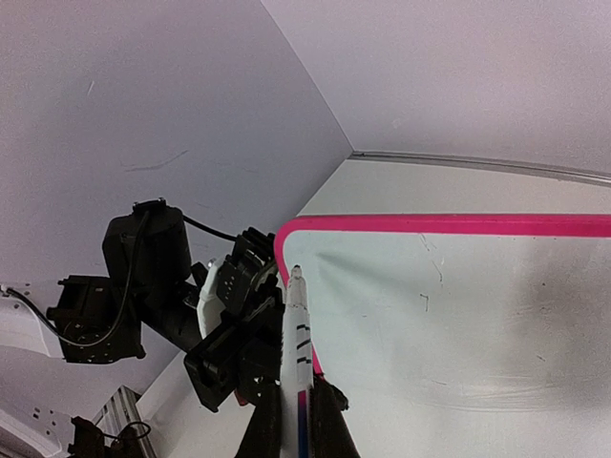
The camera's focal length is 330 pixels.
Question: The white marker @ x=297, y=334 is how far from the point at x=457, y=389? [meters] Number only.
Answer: 0.092

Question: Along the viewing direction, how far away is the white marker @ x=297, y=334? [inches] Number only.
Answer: 4.2

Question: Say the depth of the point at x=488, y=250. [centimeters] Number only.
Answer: 9.7

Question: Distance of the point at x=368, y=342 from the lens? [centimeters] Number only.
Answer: 16.0

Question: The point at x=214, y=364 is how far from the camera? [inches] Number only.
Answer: 7.8

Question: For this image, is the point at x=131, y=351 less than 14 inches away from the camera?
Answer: yes

